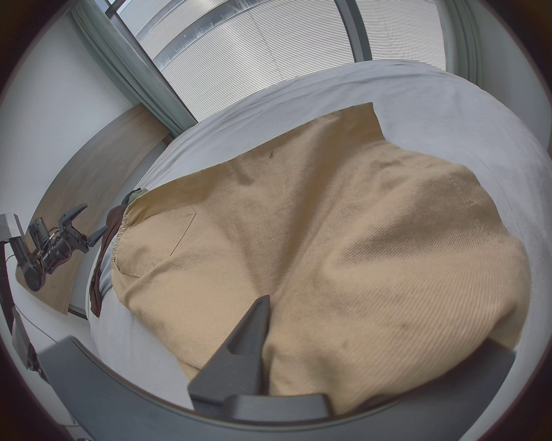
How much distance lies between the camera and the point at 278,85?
654 millimetres

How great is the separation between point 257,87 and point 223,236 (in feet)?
4.017

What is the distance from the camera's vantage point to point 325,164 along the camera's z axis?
162 mm

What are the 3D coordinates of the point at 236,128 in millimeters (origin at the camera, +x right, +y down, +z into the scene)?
(-111, -261, 376)

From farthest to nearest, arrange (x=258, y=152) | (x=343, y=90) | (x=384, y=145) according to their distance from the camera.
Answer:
(x=343, y=90) → (x=258, y=152) → (x=384, y=145)

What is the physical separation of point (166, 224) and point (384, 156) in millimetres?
353

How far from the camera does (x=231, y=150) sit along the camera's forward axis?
0.961 feet

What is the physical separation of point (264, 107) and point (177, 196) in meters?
0.395

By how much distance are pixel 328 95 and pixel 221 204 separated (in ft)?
1.169

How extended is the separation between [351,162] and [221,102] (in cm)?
129.5

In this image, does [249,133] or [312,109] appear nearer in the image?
[312,109]

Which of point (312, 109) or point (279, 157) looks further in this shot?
point (312, 109)

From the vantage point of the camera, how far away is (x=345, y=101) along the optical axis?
23.7 cm

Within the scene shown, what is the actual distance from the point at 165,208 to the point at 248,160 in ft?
0.533

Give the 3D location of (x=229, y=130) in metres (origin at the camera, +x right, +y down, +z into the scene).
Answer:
(-0.137, -0.267, 0.392)

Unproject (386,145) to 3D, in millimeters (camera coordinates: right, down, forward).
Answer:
(145, -98, 154)

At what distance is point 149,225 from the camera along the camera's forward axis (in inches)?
9.78

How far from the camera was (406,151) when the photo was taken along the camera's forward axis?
0.447 feet

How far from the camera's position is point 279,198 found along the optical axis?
165mm

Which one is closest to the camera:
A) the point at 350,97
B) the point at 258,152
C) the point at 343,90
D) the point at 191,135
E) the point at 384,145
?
the point at 384,145

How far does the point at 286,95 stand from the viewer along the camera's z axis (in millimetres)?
416

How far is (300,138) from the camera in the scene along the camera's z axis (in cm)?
18.1

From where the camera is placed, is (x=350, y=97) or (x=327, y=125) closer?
(x=327, y=125)
